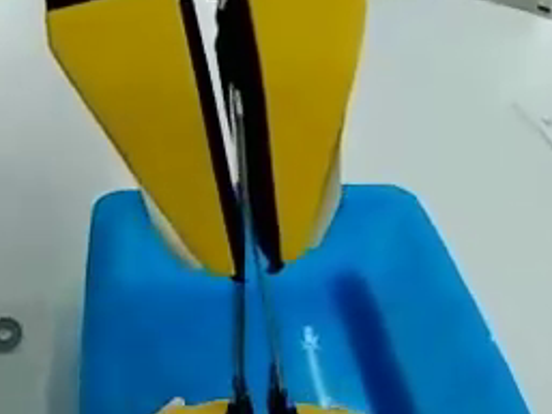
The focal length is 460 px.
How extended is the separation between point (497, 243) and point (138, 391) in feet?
0.680

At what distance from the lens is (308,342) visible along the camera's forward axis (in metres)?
0.179

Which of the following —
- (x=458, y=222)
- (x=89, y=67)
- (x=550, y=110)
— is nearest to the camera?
(x=89, y=67)

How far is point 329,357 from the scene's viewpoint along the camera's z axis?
17.5 centimetres

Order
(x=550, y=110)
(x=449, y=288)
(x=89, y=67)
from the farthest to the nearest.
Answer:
(x=550, y=110), (x=449, y=288), (x=89, y=67)

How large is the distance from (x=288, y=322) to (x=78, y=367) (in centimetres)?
8.7

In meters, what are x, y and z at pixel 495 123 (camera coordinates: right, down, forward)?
(0.191, -0.072, 0.359)

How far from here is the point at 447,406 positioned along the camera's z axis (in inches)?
5.54

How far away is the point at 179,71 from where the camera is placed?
6.4 cm

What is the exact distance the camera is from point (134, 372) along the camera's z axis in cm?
15.5

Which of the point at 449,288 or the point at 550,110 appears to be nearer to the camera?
the point at 449,288

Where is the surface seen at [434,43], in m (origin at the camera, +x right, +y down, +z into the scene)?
(0.188, -0.192, 0.489)

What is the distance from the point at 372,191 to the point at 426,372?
0.239 ft

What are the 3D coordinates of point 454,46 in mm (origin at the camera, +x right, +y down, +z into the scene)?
(216, -194, 496)

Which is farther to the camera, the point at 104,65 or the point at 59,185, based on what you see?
the point at 59,185

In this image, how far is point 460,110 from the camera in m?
0.363

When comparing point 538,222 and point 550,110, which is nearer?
point 538,222

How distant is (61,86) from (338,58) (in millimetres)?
295

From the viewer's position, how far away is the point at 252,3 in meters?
0.066

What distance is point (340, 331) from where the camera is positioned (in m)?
0.184

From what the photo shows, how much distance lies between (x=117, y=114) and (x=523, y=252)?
25.1cm

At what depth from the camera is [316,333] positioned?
182mm

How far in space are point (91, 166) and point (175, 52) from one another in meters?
0.199
